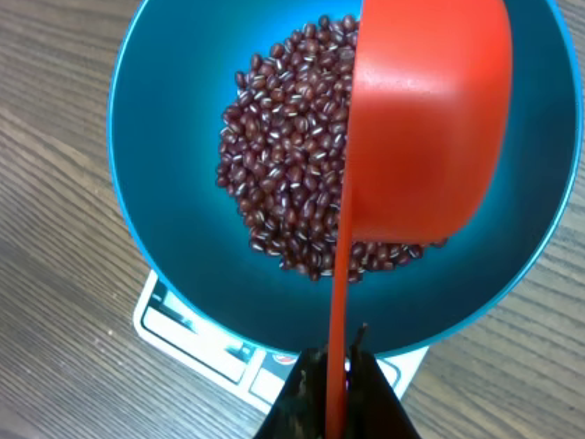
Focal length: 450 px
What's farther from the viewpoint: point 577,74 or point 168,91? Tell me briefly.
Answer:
The farther one is point 168,91.
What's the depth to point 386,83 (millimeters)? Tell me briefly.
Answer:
92 mm, roughly.
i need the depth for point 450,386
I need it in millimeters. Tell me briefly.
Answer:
Its depth is about 241 mm.
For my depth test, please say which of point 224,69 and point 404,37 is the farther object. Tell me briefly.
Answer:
Looks like point 224,69.
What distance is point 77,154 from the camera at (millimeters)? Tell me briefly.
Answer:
299 mm.
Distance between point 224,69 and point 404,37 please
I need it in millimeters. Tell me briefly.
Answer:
It comes to 138 mm.
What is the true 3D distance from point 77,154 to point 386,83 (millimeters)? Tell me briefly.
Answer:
Roughly 257 mm in a straight line.
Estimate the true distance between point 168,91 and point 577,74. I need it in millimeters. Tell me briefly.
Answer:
Best guess: 155 mm.
